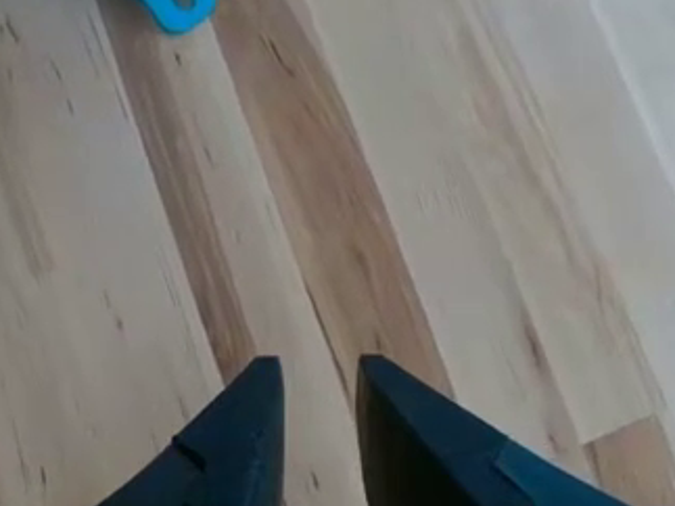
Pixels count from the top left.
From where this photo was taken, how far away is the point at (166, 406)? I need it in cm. 25.3 centimetres.
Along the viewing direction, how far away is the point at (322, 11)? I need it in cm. 30.7 centimetres.
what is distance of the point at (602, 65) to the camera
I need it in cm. 33.7 centimetres.
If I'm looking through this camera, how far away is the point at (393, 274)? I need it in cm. 28.8 centimetres.
